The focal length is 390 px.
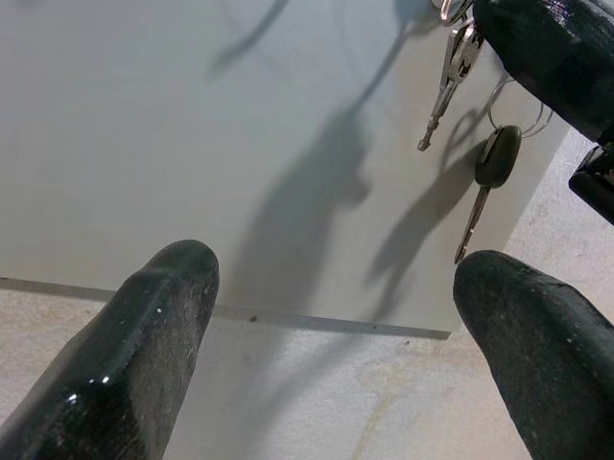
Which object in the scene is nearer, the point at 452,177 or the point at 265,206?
the point at 265,206

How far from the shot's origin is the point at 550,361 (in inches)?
2.62

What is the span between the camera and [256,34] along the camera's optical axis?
0.518ft

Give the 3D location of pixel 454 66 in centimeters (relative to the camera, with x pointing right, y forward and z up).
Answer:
(5.8, 15.7, 6.7)

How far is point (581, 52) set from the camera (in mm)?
121

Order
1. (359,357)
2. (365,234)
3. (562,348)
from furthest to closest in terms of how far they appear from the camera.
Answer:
(359,357) → (365,234) → (562,348)

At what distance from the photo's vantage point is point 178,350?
76 millimetres

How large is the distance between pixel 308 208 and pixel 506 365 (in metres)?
0.131

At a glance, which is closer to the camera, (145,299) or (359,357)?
(145,299)

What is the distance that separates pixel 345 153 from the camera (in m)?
0.192

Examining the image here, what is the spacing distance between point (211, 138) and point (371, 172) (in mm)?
82

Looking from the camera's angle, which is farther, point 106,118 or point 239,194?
point 239,194

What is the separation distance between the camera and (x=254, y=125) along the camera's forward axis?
0.172 meters

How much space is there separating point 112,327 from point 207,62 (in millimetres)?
126

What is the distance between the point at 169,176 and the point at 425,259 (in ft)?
0.507

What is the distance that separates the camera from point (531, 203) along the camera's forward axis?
250 mm

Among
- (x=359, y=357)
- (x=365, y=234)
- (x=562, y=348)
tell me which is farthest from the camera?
(x=359, y=357)

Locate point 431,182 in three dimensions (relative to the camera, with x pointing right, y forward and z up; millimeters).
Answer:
(67, 216, 27)

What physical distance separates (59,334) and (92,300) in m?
0.025

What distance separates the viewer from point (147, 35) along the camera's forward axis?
5.74 inches

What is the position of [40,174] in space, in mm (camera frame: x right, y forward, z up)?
(-107, 153, 23)

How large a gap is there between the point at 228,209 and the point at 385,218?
0.086 metres

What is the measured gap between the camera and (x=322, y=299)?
0.228 m
